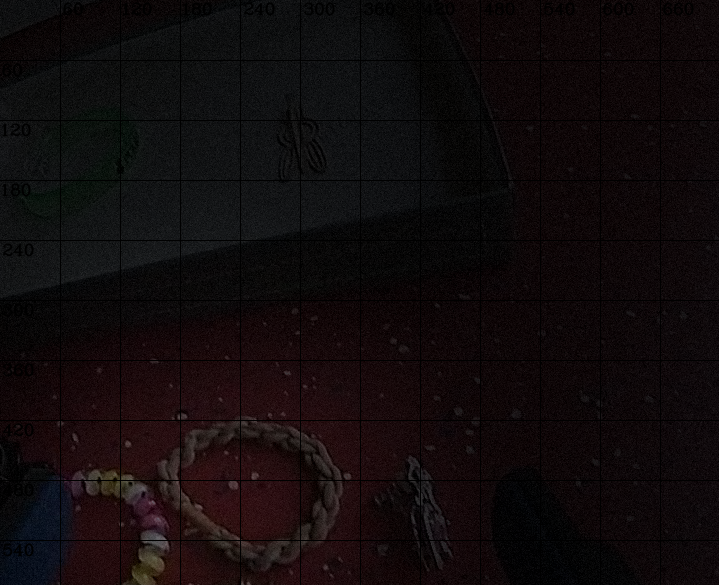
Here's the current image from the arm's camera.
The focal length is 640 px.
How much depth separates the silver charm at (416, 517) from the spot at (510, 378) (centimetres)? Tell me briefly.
About 3.8 centimeters.
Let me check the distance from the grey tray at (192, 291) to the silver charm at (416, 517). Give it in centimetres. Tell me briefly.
Best guess: 11.8 centimeters.
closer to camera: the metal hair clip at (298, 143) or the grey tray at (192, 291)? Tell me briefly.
The grey tray is closest.
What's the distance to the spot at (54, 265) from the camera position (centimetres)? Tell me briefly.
Close to 28.1 centimeters.
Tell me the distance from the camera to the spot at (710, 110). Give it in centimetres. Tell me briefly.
Approximately 26.4 centimeters.
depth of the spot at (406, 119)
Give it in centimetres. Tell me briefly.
I'd estimate 29.0 centimeters.
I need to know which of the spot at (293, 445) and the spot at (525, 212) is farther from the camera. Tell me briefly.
The spot at (525, 212) is the more distant one.
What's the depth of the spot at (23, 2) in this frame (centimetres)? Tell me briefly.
Roughly 102.5 centimeters from the viewpoint.
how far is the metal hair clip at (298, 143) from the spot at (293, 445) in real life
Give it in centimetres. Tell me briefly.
Estimated: 15.1 centimeters.
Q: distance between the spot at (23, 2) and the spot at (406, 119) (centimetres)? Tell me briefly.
About 110.4 centimeters.
